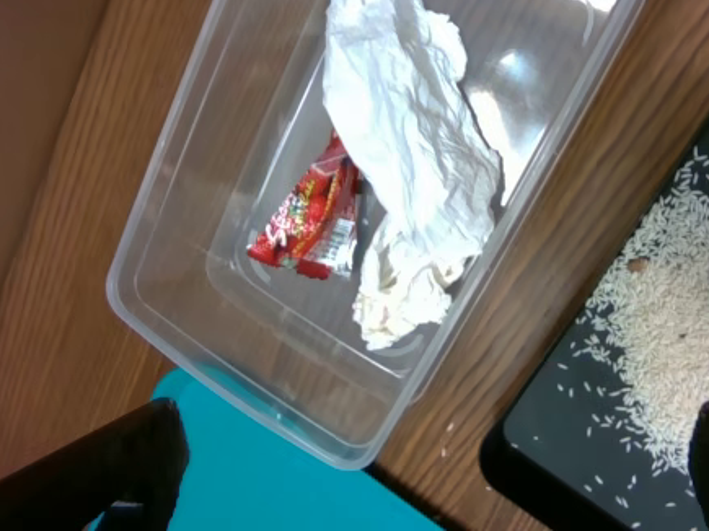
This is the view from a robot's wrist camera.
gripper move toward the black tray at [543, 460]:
7.1 centimeters right, 21.1 centimeters down, 18.6 centimeters forward
